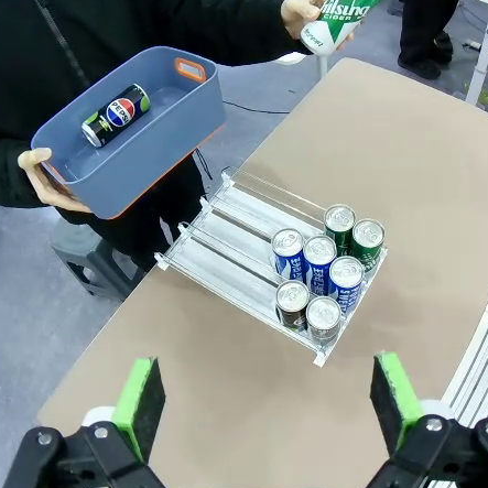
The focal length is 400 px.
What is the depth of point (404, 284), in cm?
70.6
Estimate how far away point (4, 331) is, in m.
1.71
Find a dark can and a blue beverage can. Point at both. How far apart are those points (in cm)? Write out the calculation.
Dark can: pixel (128, 107), depth ~ 59.7 cm
Blue beverage can: pixel (286, 242), depth ~ 61.8 cm
Offset across the image ~ 34.0 cm
Depth offset = 61.8 - 59.7 = 2.1 cm
Total distance = sqrt(offset across the image**2 + depth offset**2) = sqrt(34.0**2 + 2.1**2) = 34.1 cm
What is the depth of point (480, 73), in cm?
158.3
